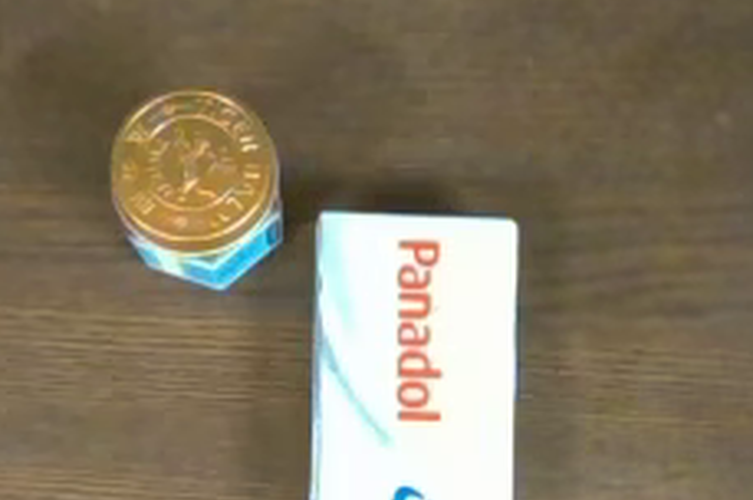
2 cm wide hole, the gold lid at (195, 159) pass or not
(yes/no)
No
Depth to the gold lid at (195, 159), please. [centimetres]
Approx. 25.1 cm
